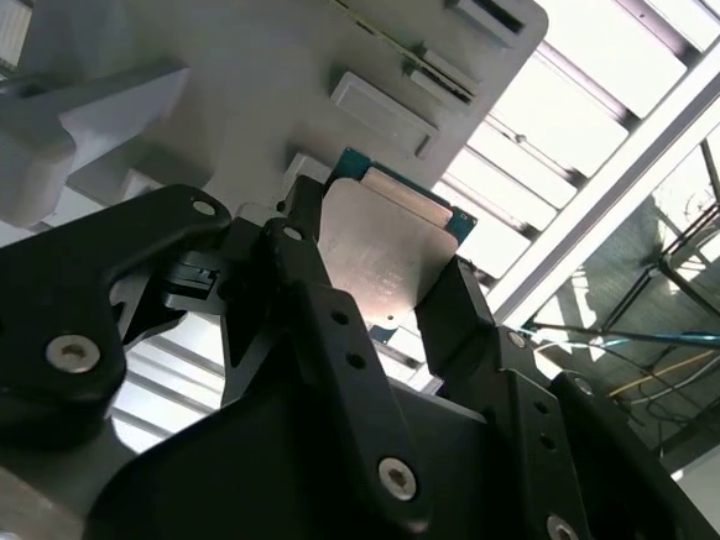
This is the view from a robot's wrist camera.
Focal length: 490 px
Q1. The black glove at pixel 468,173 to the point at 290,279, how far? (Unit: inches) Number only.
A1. Black glove not found

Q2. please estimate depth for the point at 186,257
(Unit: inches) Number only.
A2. 3.9

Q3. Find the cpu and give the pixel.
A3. 389,251

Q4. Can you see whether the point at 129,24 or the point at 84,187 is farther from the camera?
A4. point at 84,187

